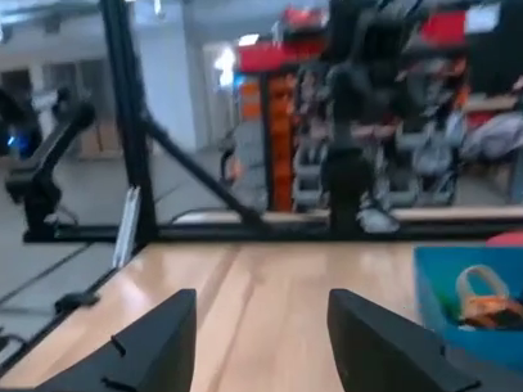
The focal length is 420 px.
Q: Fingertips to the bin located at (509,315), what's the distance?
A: 38 cm
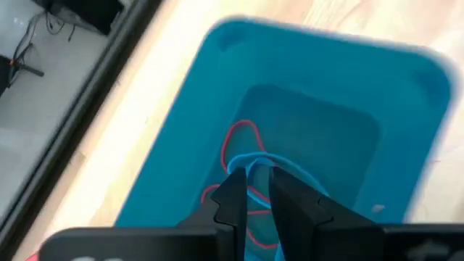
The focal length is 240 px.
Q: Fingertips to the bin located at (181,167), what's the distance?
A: 7 cm
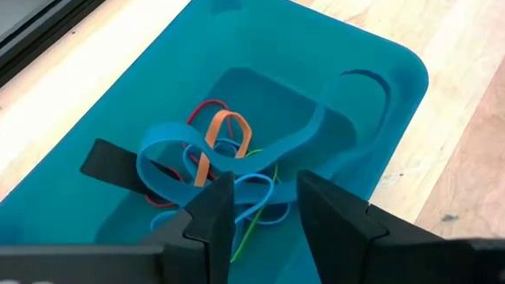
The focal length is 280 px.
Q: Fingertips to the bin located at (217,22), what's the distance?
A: 11 cm
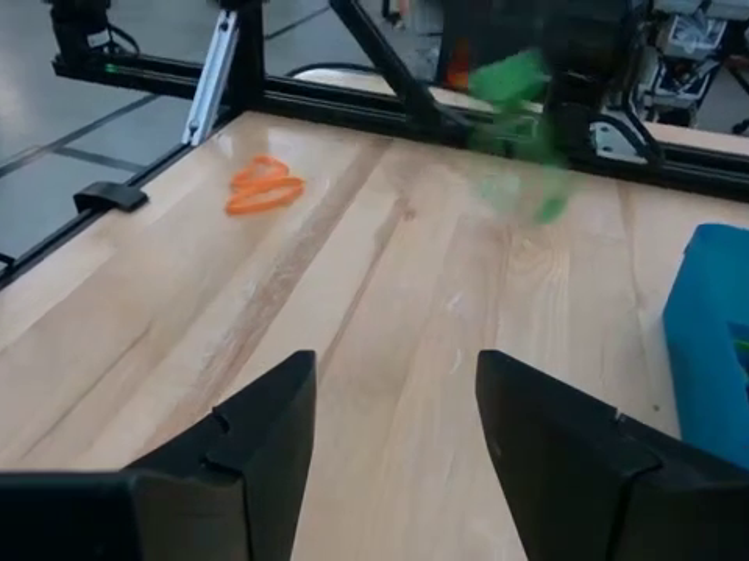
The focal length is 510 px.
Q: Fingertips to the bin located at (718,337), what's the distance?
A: 23 cm
